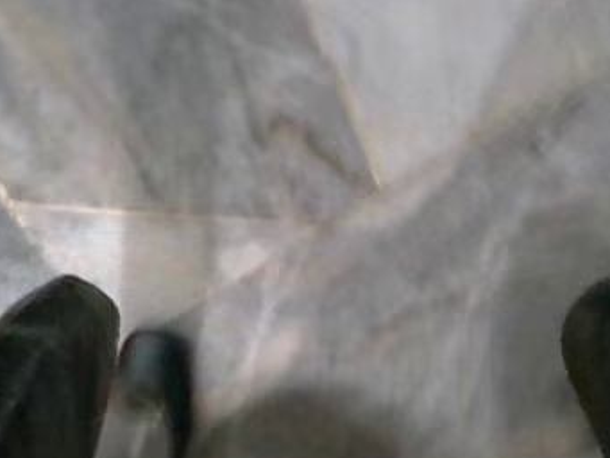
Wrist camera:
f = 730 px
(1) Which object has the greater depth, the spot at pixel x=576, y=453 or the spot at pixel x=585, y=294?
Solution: Of the spot at pixel x=576, y=453 and the spot at pixel x=585, y=294, the one sitting further away is the spot at pixel x=576, y=453.
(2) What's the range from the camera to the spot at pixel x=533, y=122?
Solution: The estimated depth of the spot at pixel x=533, y=122 from the camera is 69.4 cm.
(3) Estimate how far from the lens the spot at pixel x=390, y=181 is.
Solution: The spot at pixel x=390, y=181 has a depth from the camera of 66.8 cm.
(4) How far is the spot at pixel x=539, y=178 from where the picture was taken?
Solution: The range from the camera to the spot at pixel x=539, y=178 is 69.3 cm.
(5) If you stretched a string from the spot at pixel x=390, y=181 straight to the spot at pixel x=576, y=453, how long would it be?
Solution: Between the spot at pixel x=390, y=181 and the spot at pixel x=576, y=453, the distance is 31.6 cm.
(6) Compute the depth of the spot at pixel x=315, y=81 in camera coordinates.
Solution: From the look of it, the spot at pixel x=315, y=81 is 65.9 cm from the camera.
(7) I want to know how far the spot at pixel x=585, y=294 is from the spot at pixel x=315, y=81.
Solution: The direct distance between the spot at pixel x=585, y=294 and the spot at pixel x=315, y=81 works out to 57.7 cm.
